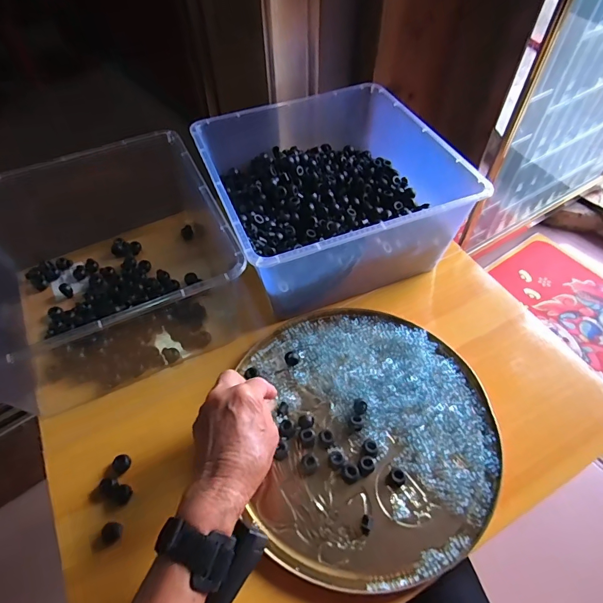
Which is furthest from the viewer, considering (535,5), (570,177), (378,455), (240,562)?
(570,177)

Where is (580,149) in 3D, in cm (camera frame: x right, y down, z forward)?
(74.7, -40.8, 109.5)

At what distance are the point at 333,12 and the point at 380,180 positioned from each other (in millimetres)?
270

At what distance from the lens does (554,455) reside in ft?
1.485

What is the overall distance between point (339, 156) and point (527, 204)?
0.770 m

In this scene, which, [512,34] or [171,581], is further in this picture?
[512,34]

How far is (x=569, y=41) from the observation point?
70.0 cm

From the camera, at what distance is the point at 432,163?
561mm

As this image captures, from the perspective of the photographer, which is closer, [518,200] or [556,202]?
[518,200]

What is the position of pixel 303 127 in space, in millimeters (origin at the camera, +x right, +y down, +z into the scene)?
(4, -294, 691)

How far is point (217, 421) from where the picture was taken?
13.74 inches

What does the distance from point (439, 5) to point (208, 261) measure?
1.690 ft

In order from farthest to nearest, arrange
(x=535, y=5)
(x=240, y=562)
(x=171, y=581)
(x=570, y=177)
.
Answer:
(x=570, y=177), (x=535, y=5), (x=240, y=562), (x=171, y=581)

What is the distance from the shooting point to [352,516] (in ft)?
1.311

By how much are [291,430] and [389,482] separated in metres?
0.113

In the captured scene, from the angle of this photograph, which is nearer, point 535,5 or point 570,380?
point 570,380

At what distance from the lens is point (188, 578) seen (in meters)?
0.280

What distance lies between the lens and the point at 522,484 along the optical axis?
44.2 cm

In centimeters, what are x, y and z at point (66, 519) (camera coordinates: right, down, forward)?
(-22.9, 21.3, 40.0)

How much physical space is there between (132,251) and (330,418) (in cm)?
38.5

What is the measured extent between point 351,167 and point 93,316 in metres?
0.419

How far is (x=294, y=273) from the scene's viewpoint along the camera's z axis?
0.481 meters

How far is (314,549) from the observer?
385 mm
